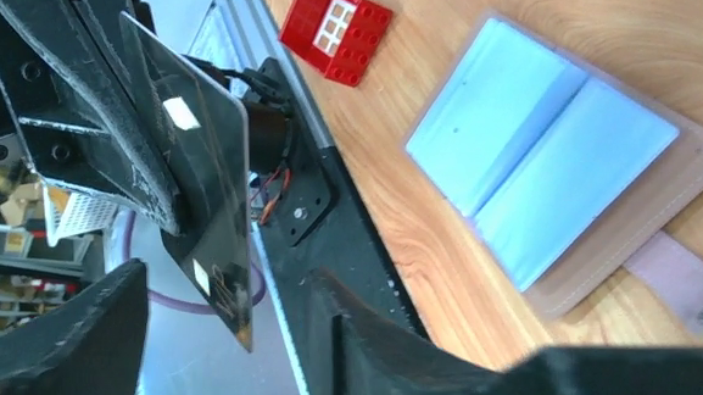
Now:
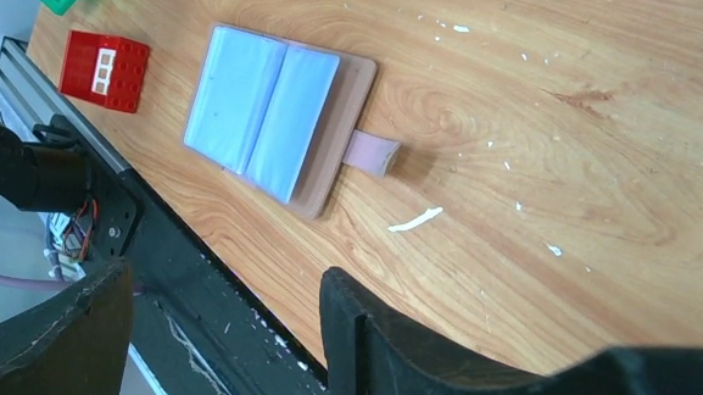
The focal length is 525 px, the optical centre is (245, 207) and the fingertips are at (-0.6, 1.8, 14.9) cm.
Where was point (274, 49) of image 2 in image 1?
[567, 74]
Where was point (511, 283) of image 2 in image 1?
out of view
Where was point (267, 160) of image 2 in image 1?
[510, 219]
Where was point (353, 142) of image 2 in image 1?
[651, 246]
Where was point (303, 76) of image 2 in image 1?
[603, 129]
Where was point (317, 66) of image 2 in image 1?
[633, 126]
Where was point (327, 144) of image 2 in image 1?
[608, 235]
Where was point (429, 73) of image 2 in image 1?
out of view
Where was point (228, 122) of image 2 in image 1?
[470, 146]
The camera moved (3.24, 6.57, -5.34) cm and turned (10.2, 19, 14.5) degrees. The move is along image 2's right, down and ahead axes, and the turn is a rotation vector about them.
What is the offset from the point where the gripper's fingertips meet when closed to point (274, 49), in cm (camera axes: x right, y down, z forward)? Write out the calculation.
In image 1: (567, 74)
Lens distortion: small
With the camera's turn undone = (567, 74) rotated by (-10.2, -19, -14.5) degrees = (332, 135)
Shift in y = 135 - 49 = 86 px
Pixels from centre = 135 - 207 = -72 px
Depth = (focal length × move down - pixels from centre × move ahead) / shift = (525 × 6.57 - (-72) × (-5.34)) / 86 = (3449.25 - 384.48) / 86 = 3064.77 / 86 = 35.6 cm
Right of the camera = (x - centre x) × depth / focal length = (274 - 245) × 35.6 / 525 = 2.0 cm
Down from the camera = (y - centre y) × depth / focal length = (49 - 207) × 35.6 / 525 = -10.7 cm
From the fingertips = (right, down, depth) - fingertips = (2.0, -10.7, 35.6) - (-0.6, 1.8, 14.9) = (2.6, -12.5, 20.7) cm
Would closing now pinch that exact spot? no
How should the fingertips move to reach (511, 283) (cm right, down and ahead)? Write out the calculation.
In image 1: out of view, so can't triangulate
Estimated depth ≈ 25.8 cm
Right of the camera = (x - centre x) × depth / focal length = (511 - 245) × 25.8 / 525 = 13.1 cm
Down from the camera = (y - centre y) × depth / focal length = (283 - 207) × 25.8 / 525 = 3.7 cm
From the fingertips = (right, down, depth) - fingertips = (13.1, 3.7, 25.8) - (-0.6, 1.8, 14.9) = (13.7, 1.9, 10.9) cm
Would closing now pinch that exact spot? no
